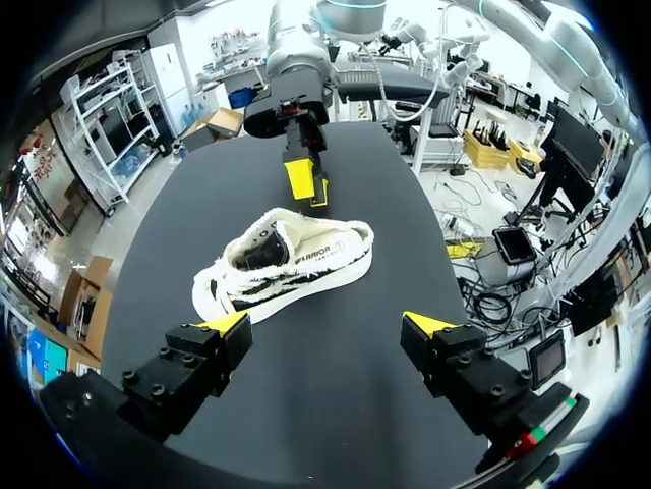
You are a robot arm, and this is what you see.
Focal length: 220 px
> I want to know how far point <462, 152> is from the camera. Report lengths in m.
1.499 m
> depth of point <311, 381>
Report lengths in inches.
8.5 in
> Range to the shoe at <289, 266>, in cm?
19.6 cm
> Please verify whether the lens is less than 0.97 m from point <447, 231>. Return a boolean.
false
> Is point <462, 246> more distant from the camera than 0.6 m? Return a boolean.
true
